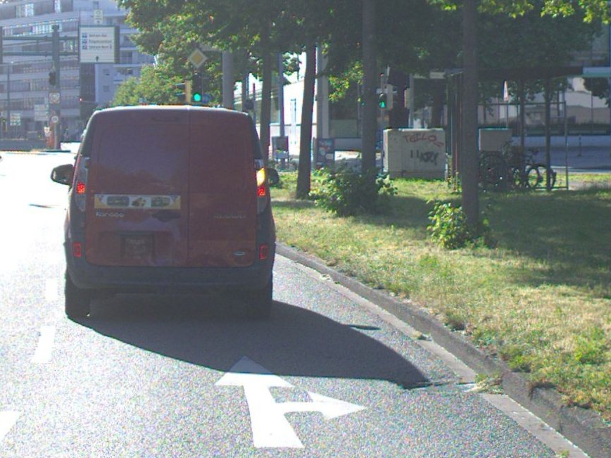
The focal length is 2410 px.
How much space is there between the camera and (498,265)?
26.1 metres

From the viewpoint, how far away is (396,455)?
12388mm

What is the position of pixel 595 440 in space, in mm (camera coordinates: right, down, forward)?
(1486, 1074, 12391)

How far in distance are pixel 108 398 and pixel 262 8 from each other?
120 feet

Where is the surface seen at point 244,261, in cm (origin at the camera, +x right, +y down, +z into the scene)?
(-49, 26, 1929)

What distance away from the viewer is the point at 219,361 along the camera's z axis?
17.2 m

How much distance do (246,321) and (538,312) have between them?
3.20m

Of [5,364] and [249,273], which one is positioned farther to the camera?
[249,273]

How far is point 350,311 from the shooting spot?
74.1 ft

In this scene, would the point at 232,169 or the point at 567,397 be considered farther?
the point at 232,169

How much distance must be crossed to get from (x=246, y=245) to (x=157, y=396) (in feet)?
14.5

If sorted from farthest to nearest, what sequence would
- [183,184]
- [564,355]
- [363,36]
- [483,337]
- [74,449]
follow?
[363,36] → [183,184] → [483,337] → [564,355] → [74,449]

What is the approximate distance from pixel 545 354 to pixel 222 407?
261 cm

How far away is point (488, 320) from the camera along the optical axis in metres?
18.7

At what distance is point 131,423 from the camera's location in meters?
13.6

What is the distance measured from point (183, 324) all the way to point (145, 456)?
8.51 meters

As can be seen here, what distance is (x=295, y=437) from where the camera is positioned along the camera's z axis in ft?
42.5

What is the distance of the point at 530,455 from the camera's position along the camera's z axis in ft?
41.1

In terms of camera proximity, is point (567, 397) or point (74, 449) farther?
point (567, 397)

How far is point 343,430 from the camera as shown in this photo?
44.2 feet

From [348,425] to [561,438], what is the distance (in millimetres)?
1215

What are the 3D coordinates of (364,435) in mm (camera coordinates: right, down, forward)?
(321, 1124, 13285)

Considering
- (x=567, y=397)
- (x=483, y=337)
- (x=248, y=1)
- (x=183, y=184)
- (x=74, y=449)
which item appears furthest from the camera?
(x=248, y=1)
